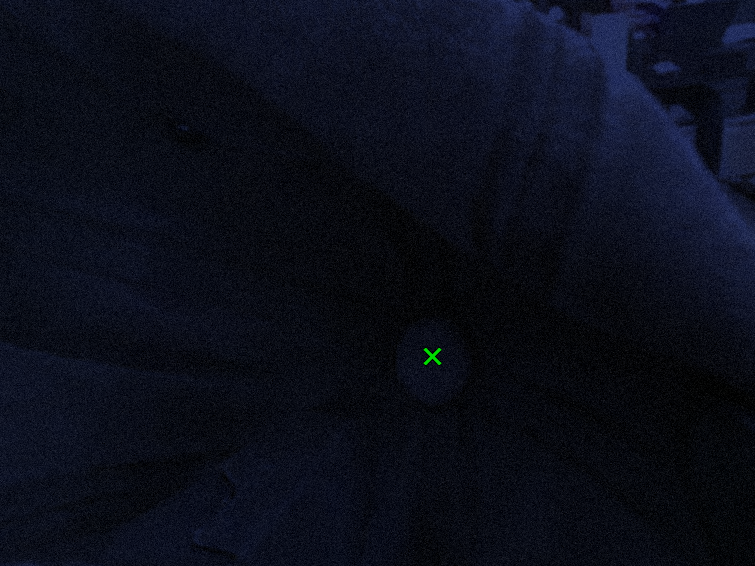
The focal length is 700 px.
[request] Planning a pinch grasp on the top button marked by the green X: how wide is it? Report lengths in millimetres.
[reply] 12 mm
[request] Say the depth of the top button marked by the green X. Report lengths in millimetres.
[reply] 106 mm
